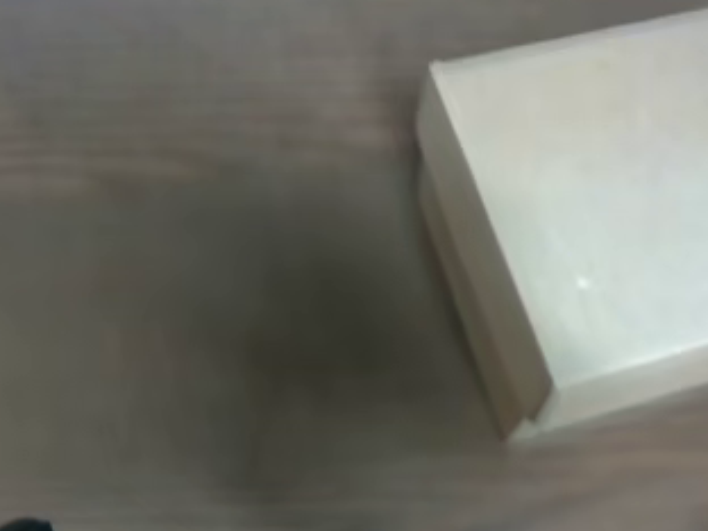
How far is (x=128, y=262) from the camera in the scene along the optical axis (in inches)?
14.17

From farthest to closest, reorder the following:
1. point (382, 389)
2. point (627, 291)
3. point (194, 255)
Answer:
point (194, 255)
point (382, 389)
point (627, 291)

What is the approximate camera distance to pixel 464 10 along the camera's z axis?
0.430 meters

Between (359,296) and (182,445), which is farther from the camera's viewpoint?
(359,296)

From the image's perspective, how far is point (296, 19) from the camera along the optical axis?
42.6cm

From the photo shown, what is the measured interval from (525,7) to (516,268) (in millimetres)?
245

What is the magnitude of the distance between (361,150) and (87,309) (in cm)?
15.6

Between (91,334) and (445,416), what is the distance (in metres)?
0.166

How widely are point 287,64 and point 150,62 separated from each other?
0.242ft

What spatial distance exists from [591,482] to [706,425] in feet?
0.204

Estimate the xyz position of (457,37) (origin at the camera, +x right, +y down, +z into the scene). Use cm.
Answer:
(5.9, -12.9, 42.2)

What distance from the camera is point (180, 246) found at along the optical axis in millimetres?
364

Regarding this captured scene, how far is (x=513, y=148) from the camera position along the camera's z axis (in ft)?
0.868

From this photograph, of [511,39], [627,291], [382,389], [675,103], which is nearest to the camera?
[627,291]

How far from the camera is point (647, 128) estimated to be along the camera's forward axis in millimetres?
268

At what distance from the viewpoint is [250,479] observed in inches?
12.39

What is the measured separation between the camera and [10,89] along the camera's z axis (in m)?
0.404

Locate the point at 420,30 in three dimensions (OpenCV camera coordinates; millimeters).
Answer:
(39, -133, 423)

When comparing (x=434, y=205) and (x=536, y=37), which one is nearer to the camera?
(x=434, y=205)

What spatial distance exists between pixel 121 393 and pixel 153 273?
60mm

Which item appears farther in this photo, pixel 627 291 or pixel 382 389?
pixel 382 389

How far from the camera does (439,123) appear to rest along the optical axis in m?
0.283

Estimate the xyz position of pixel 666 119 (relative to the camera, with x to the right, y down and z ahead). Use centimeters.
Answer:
(11.6, -5.4, 27.0)
